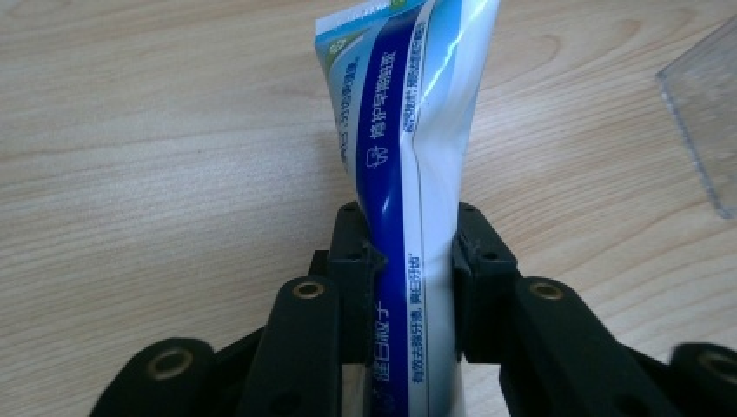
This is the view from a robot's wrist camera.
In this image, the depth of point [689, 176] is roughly eighteen centimetres.
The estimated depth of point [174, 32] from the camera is fifteen centimetres.
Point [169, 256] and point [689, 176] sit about twenty-three centimetres from each other.
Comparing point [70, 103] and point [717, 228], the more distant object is point [717, 228].
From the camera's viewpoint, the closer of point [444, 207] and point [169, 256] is point [444, 207].
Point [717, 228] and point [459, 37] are eighteen centimetres apart.
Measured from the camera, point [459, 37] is eight centimetres away.
